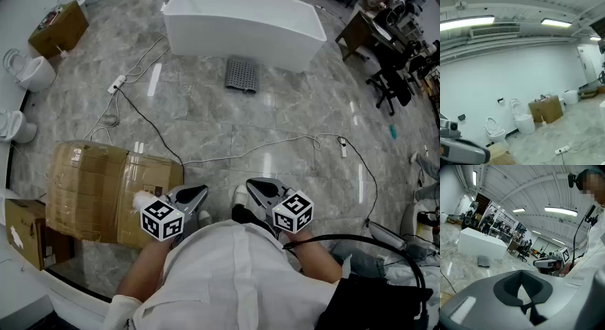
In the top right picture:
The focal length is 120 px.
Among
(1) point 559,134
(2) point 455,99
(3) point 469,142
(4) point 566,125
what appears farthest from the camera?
(2) point 455,99

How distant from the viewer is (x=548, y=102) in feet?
9.779

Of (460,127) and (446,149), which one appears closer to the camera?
(446,149)

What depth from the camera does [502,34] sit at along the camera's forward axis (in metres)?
3.121

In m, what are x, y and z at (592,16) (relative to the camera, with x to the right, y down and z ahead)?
(2.313, -2.403, 3.599)

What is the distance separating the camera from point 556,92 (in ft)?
13.549

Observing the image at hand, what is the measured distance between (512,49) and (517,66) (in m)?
0.579

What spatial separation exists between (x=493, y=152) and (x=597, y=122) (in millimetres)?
2049

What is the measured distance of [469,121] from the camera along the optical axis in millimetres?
2747

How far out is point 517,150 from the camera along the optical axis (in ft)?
6.780

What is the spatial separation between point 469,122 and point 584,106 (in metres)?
3.308

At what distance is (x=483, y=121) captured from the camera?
2.892 m

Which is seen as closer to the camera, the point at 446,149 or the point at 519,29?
the point at 446,149

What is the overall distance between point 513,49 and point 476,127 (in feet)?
8.344

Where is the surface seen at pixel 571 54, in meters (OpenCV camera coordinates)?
(2.103, -1.315, 5.010)

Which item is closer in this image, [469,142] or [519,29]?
[469,142]

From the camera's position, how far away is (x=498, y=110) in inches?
122.65

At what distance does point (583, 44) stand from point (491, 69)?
4.848 m

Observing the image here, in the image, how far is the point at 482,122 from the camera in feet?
9.396

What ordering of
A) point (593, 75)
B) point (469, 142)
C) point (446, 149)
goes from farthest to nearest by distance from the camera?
1. point (593, 75)
2. point (469, 142)
3. point (446, 149)

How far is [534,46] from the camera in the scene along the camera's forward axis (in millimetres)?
4188

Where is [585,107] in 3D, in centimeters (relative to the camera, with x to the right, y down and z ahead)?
(183.9, 68.7, 310.6)

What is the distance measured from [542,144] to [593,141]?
0.929 metres
